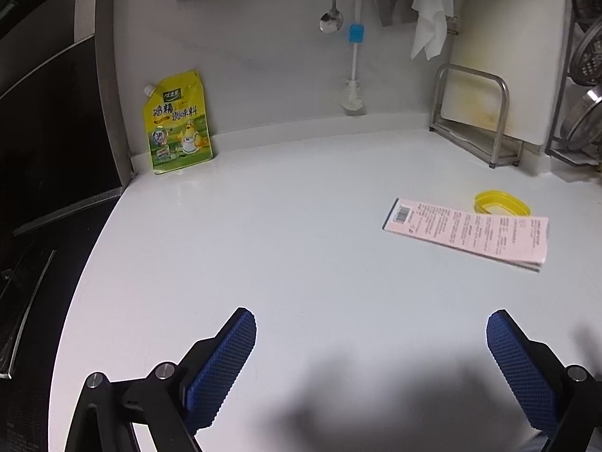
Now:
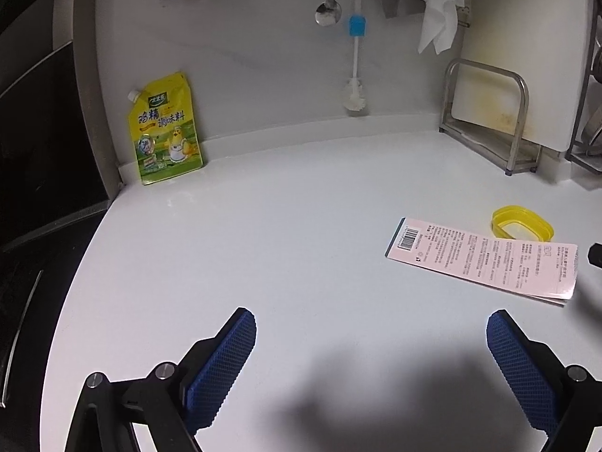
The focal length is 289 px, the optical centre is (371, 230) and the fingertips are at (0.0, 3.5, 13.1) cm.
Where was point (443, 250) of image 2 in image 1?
[432, 223]
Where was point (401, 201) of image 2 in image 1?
[394, 186]
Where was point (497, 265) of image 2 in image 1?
[478, 235]
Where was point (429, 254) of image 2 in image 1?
[420, 227]
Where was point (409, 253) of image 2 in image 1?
[403, 226]
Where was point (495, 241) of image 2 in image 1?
[476, 216]
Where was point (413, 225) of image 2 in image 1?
[406, 203]
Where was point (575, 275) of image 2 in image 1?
[547, 242]
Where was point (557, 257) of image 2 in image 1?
[531, 228]
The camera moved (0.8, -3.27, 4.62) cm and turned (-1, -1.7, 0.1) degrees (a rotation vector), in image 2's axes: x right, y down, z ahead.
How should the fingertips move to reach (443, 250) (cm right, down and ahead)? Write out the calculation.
In image 1: (432, 223)
Lens distortion: small
Corrected for the turn = (432, 223) rotated by (1, 1.7, -0.1) degrees = (441, 218)
Disparity in y = 218 - 250 = -32 px
Pixels from centre = 218 - 230 = -12 px
Depth = (focal length * move down - pixels from centre * move ahead) / disparity = (289 * (-3.27) - (-12) * 4.62) / (-32) = (-945.03 - (-55.44)) / (-32) = -889.59 / (-32) = 27.8 cm
Right of the camera: about 7.1 cm
Down from the camera: about 1.9 cm
Offset = (right, down, depth) - fingertips = (7.1, 1.9, 27.8) - (0.0, 3.5, 13.1) = (7.1, -1.6, 14.7) cm
Would the fingertips close on that exact spot? no
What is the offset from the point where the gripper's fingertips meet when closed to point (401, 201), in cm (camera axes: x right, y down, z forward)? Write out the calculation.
In image 1: (394, 186)
Lens distortion: small
Corrected for the turn = (394, 186) rotated by (1, 1.7, -0.1) degrees = (403, 181)
Disparity in y = 181 - 201 = -20 px
Pixels from centre = 181 - 230 = -49 px
Depth = (focal length * move down - pixels from centre * move ahead) / disparity = (289 * (-3.27) - (-49) * 4.62) / (-20) = (-945.03 - (-226.38)) / (-20) = -718.65 / (-20) = 35.9 cm
Right of the camera = (x - centre x) * depth / focal length = (401 - 371) * 35.9 / 289 = 3.7 cm
Down from the camera = (y - centre y) * depth / focal length = (201 - 230) * 35.9 / 289 = -3.6 cm
Offset = (right, down, depth) - fingertips = (3.7, -3.6, 35.9) - (0.0, 3.5, 13.1) = (3.7, -7.1, 22.8) cm
Would the fingertips close on that exact spot? no
